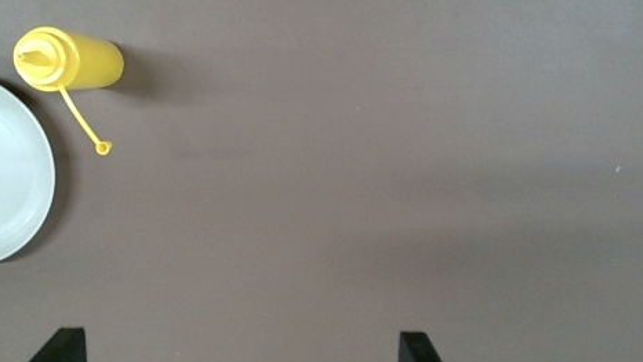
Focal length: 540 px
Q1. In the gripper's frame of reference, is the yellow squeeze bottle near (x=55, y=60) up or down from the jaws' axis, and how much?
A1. 9.8 centimeters up

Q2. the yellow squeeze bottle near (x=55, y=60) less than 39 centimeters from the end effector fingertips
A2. yes

